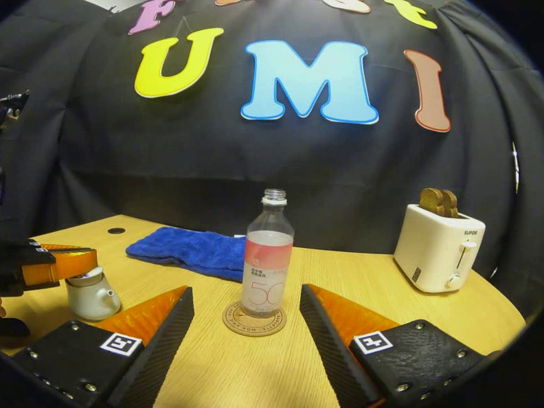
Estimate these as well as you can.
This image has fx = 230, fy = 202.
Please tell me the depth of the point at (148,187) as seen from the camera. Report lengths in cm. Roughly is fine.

around 62 cm

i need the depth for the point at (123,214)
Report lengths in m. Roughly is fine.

around 0.67 m

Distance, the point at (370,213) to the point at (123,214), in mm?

around 801 mm

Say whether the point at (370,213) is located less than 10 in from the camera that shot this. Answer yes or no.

no

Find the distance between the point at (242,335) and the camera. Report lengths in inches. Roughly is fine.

around 9 in

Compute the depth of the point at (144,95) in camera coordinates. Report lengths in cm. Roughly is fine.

around 54 cm

